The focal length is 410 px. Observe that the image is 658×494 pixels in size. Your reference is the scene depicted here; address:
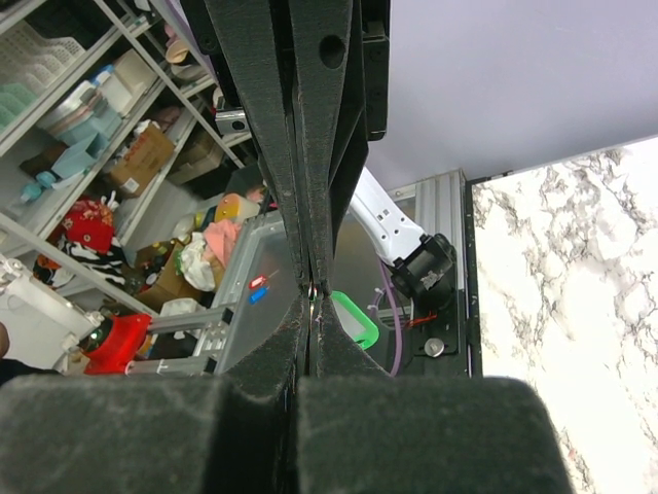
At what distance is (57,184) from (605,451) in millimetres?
2373

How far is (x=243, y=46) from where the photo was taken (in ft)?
0.41

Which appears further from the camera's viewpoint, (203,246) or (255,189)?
(255,189)

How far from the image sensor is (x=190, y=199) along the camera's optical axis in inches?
118.27

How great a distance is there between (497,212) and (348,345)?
2.216 ft

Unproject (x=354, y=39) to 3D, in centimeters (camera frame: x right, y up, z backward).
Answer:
(0.8, 7.4, -14.1)

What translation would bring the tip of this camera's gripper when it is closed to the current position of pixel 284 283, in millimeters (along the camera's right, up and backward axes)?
(-97, -55, -729)

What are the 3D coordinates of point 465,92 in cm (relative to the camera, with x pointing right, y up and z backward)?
(22.4, 26.4, -67.5)

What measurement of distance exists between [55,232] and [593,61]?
6.882 ft

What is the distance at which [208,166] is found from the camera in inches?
108.51

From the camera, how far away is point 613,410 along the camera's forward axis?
45.2 cm

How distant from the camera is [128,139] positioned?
225.5 cm

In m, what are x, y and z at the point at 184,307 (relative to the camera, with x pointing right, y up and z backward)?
(-0.764, -0.300, -2.089)

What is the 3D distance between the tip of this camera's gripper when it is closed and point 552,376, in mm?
476

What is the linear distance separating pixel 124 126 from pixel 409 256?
7.022 ft

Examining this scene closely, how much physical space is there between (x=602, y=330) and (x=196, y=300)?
203.0 centimetres

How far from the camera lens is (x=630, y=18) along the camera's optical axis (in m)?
0.55

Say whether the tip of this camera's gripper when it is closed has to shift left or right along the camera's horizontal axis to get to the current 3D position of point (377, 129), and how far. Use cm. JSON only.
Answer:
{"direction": "right", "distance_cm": 2.7}

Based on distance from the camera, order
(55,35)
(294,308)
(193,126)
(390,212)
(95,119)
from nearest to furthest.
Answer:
(294,308) < (390,212) < (95,119) < (55,35) < (193,126)

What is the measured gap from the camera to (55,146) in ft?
6.71

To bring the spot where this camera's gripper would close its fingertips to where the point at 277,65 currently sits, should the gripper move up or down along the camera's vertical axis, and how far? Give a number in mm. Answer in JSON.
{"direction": "up", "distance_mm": 78}

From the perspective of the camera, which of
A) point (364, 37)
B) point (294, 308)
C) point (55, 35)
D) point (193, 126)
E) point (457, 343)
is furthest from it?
point (193, 126)

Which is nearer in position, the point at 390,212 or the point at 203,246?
the point at 390,212

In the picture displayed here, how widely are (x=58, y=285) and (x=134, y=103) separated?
107.8 cm

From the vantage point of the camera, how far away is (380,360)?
640 mm

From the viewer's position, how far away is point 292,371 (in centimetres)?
8.1

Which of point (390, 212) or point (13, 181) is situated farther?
point (13, 181)
